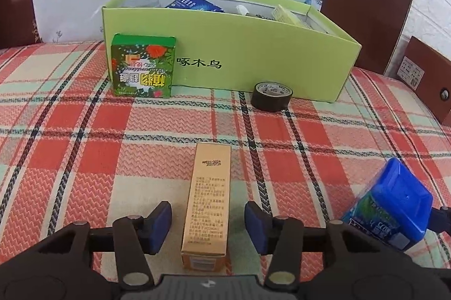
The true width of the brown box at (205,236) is 0.02 m.
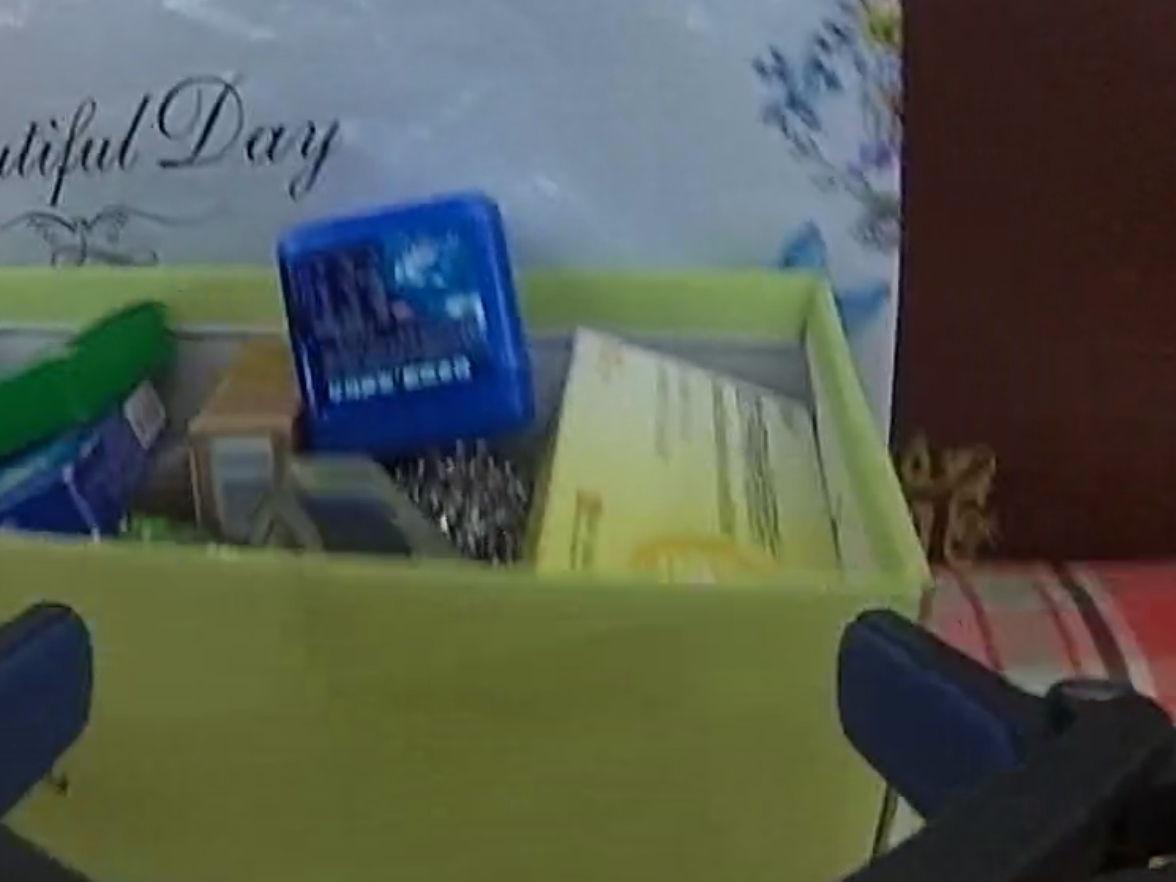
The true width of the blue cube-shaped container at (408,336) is 0.05 m.
